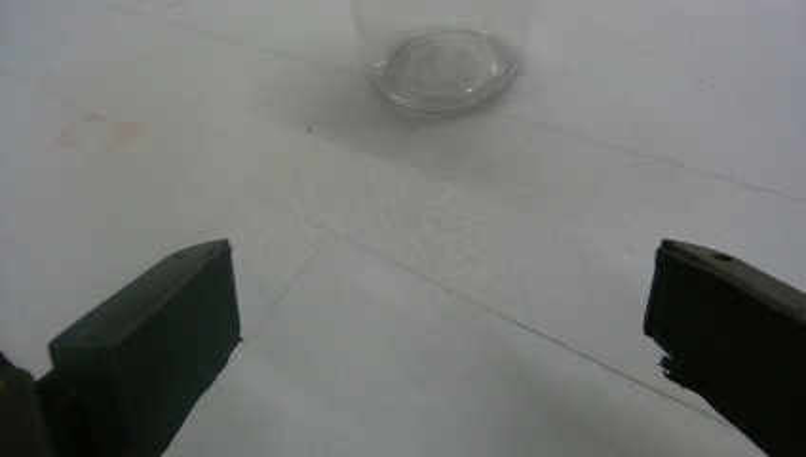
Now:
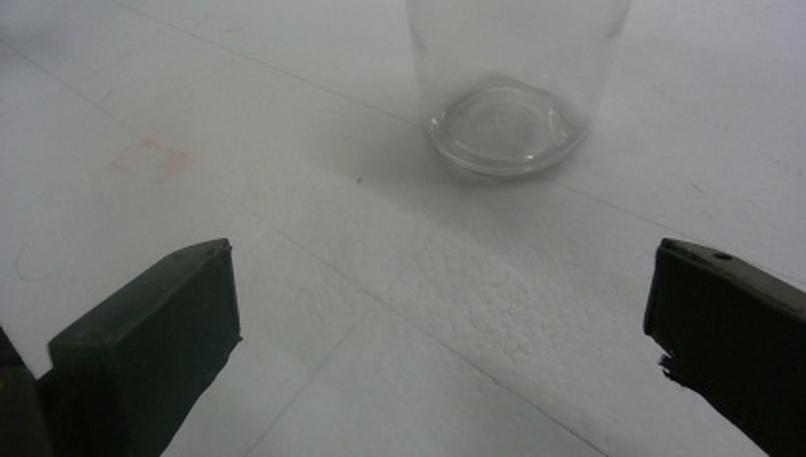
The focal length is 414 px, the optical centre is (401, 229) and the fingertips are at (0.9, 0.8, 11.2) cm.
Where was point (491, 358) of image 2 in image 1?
[441, 271]
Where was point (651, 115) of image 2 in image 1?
[580, 46]
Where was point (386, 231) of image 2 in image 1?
[338, 172]
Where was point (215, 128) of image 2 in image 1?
[163, 97]
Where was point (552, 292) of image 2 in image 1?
[495, 208]
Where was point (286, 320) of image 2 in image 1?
[245, 261]
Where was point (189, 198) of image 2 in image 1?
[140, 164]
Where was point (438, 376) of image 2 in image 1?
[392, 291]
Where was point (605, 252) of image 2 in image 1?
[543, 168]
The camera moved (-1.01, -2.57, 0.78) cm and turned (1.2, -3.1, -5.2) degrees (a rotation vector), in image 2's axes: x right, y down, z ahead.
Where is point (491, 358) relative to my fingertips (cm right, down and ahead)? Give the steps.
Match in image 1: (441, 271)
Lens distortion: small
Without the rotation = (441, 271) rotated by (-1.2, 3.1, 5.2) degrees = (459, 285)
Disparity in y = 285 − 358 = -73 px
Pixels from centre = 285 − 229 = 56 px
Depth = (focal length × move down − pixels from centre × move ahead) ÷ disparity = (414 × (-2.57) − 56 × 0.78) ÷ (-73) = (-1063.98 − 43.68) ÷ (-73) = -1107.66 ÷ (-73) = 15.2 cm
Right of the camera = (x − centre x) × depth ÷ focal length = (491 − 401) × 15.2 ÷ 414 = 3.3 cm
Down from the camera = (y − centre y) × depth ÷ focal length = (358 − 229) × 15.2 ÷ 414 = 4.7 cm
Offset = (right, down, depth) − fingertips = (3.3, 4.7, 15.2) − (0.9, 0.8, 11.2) = (2.4, 3.9, 4.0) cm
Between the fingers? no
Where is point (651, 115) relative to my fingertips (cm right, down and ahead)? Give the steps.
Match in image 1: (580, 46)
Lens distortion: small
Without the rotation = (580, 46) rotated by (-1.2, 3.1, 5.2) degrees = (621, 70)
Disparity in y = 70 − 115 = -45 px
Pixels from centre = 70 − 229 = -159 px
Depth = (focal length × move down − pixels from centre × move ahead) ÷ disparity = (414 × (-2.57) − (-159) × 0.78) ÷ (-45) = (-1063.98 − (-124.02)) ÷ (-45) = -939.96 ÷ (-45) = 20.9 cm
Right of the camera ≈ 12.8 cm
Down from the camera ≈ -5.8 cm
Offset = (right, down, depth) − fingertips = (12.8, -5.8, 20.9) − (0.9, 0.8, 11.2) = (11.9, -6.6, 9.7) cm
Between the fingers? no
